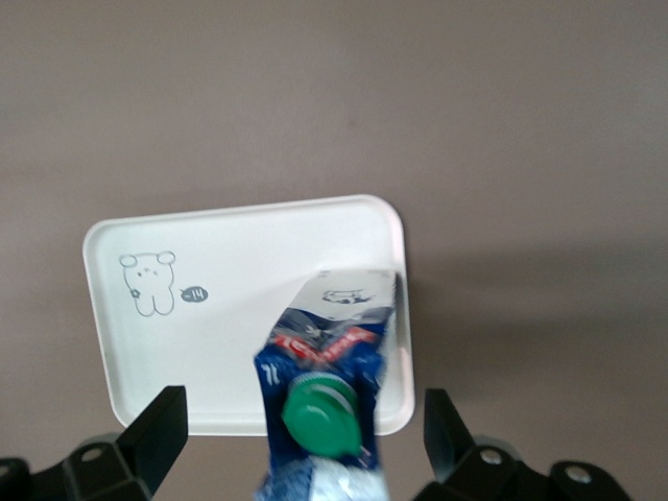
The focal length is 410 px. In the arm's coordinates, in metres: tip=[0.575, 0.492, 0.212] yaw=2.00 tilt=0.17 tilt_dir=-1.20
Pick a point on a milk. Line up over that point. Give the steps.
Milk: pixel (332, 350)
Spot straight below the gripper: (310, 399)
Offset right in the image ≈ 0.005 m
Offset up in the image ≈ 0.011 m
Image right, in the arm's axes = (cos(yaw), sin(yaw)) = (cos(2.00), sin(2.00)) = (-0.416, 0.909)
Image up, in the arm's axes = (-sin(yaw), cos(yaw)) = (-0.909, -0.416)
Move = offset right * image right + offset up * image up = 0.005 * (-0.416, 0.909) + 0.011 * (-0.909, -0.416) = (-0.012, 0.000) m
Target = tip + move = (0.575, 0.492) + (-0.012, 0.000) = (0.563, 0.492) m
Length of the move = sqrt((-0.012)^2 + 0.000^2) = 0.012 m
Lined up before moving (within 0.02 m)? 0.012 < 0.02, so yes
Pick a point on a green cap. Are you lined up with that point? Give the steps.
Green cap: pixel (321, 419)
Spot straight below the gripper: (310, 399)
Offset right in the image ≈ 0.006 m
Offset up in the image ≈ -0.007 m
Image right, in the arm's axes = (cos(yaw), sin(yaw)) = (cos(2.00), sin(2.00)) = (-0.416, 0.909)
Image up, in the arm's axes = (-sin(yaw), cos(yaw)) = (-0.909, -0.416)
Move = offset right * image right + offset up * image up = 0.006 * (-0.416, 0.909) + (-0.007) * (-0.909, -0.416) = (0.004, 0.008) m
Target = tip + move = (0.575, 0.492) + (0.004, 0.008) = (0.579, 0.500) m
Length of the move = sqrt(0.004^2 + 0.008^2) = 0.009 m
Lined up (within 0.02 m)? 0.009 < 0.02, so yes
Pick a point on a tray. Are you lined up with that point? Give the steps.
Tray: pixel (209, 344)
Spot straight below the gripper: (310, 399)
Offset right in the image ≈ -0.146 m
Offset up in the image ≈ -0.052 m (measured in the arm's xy plane; from this camera angle, the point appears above the landing spot)
Image right, in the arm's axes = (cos(yaw), sin(yaw)) = (cos(2.00), sin(2.00)) = (-0.416, 0.909)
Image up, in the arm's axes = (-sin(yaw), cos(yaw)) = (-0.909, -0.416)
Move = offset right * image right + offset up * image up = -0.146 * (-0.416, 0.909) + (-0.052) * (-0.909, -0.416) = (0.108, -0.111) m
Target = tip + move = (0.575, 0.492) + (0.108, -0.111) = (0.683, 0.381) m
Length of the move = sqrt(0.108^2 + (-0.111)^2) = 0.155 m
Lined up (within 0.02 m)? 0.155 >= 0.02, so no
